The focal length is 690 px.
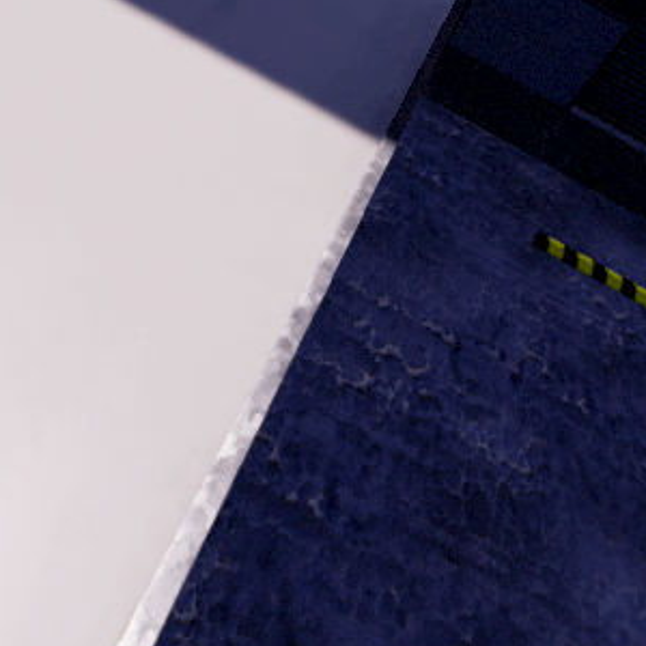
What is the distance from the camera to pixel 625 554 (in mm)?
7163

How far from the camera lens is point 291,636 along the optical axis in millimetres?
5732

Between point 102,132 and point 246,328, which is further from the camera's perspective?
point 102,132

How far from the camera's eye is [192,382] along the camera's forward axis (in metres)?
1.75

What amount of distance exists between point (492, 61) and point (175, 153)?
27.0ft

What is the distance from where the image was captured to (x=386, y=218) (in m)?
8.65

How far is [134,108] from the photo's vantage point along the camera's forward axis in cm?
221

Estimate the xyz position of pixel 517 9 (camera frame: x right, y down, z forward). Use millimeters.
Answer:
(2614, -4189, 8456)

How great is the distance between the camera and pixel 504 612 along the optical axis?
6.41 meters

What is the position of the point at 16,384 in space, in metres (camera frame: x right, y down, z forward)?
(-0.66, 0.11, 1.60)

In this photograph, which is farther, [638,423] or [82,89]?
[638,423]

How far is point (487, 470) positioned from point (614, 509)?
4.87 ft

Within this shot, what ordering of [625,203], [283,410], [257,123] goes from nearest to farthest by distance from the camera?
[257,123]
[283,410]
[625,203]

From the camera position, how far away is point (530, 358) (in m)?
8.19

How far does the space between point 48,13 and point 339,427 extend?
16.5 ft

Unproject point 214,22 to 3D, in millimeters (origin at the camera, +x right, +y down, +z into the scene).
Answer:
(-443, -1223, 2660)

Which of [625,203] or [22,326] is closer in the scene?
[22,326]

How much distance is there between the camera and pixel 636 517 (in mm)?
7455

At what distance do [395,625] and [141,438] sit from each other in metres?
4.98

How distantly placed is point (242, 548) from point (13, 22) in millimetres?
4604

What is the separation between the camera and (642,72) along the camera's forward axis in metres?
8.69

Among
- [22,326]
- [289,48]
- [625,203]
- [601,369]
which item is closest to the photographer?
[22,326]

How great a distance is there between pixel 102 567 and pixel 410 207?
7.89 m
